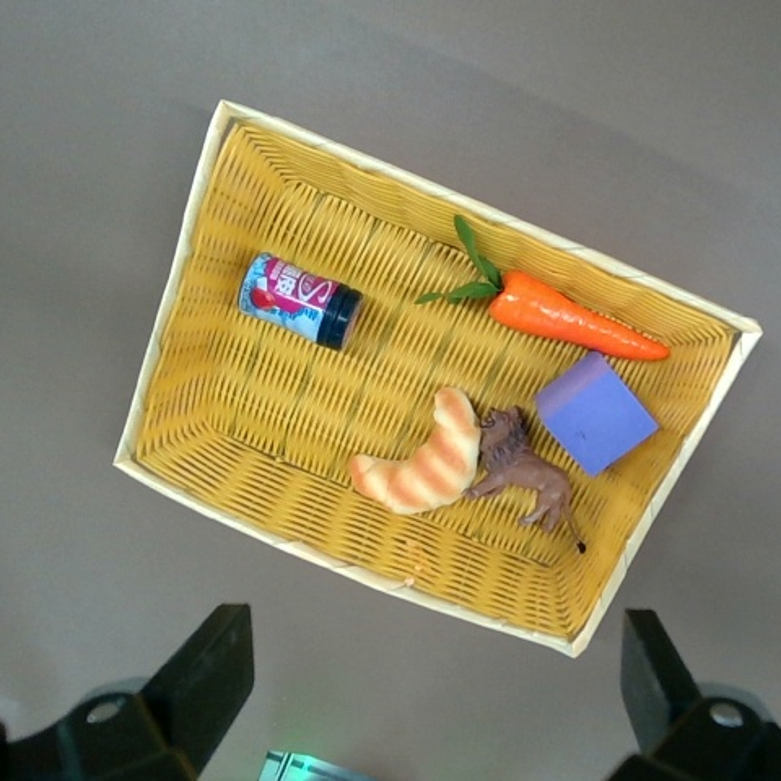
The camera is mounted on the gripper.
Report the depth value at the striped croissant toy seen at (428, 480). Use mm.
around 488 millimetres
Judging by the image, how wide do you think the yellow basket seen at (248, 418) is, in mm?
around 380 millimetres
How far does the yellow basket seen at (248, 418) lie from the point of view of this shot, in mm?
around 516 millimetres
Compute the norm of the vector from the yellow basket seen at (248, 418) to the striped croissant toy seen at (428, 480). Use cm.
around 16.1 centimetres
